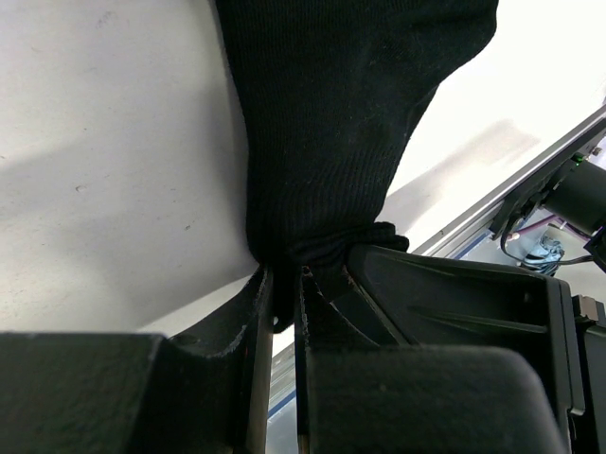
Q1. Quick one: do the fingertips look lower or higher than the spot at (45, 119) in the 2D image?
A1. lower

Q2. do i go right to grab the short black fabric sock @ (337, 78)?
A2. yes

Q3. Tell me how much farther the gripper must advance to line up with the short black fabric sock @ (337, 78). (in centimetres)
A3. 2.5

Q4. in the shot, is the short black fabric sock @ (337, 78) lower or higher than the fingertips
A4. higher

